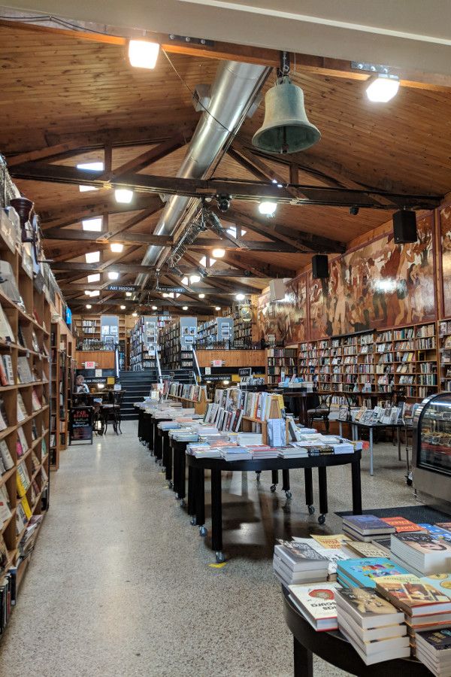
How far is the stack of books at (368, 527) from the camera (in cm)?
184.0
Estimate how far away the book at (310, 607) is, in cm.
138.2
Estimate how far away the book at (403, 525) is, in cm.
187.5
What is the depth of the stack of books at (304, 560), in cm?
154.4
